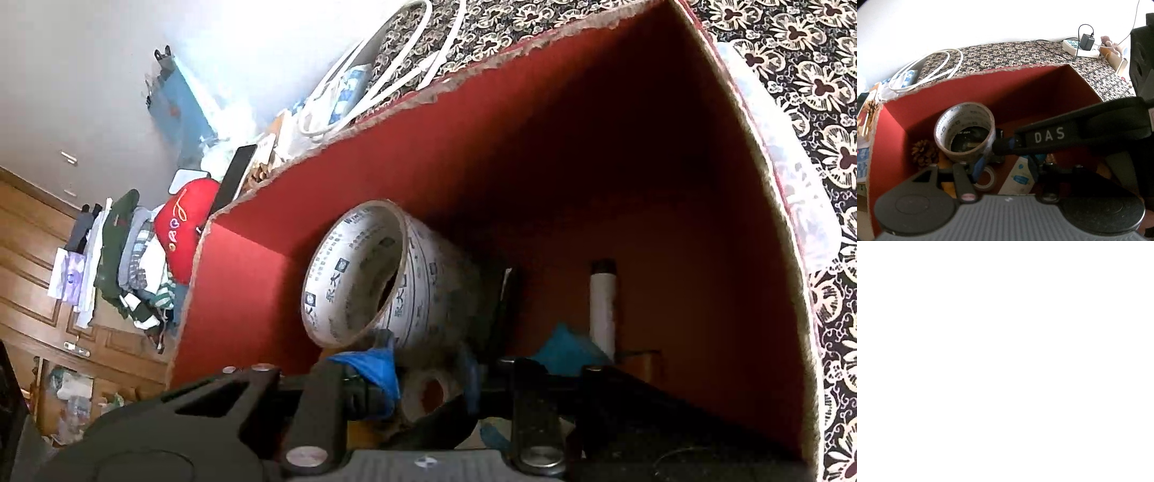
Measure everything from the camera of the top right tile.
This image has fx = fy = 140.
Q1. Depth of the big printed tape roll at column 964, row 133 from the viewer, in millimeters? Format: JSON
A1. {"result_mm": 220}

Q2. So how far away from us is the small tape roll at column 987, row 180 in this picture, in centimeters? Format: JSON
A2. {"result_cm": 19}

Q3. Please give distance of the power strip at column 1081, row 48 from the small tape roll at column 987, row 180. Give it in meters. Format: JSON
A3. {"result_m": 0.56}

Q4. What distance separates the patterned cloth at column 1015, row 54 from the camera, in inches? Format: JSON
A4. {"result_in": 17}

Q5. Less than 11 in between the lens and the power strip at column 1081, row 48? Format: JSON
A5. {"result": false}

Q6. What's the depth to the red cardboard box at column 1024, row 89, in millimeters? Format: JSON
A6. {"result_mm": 204}

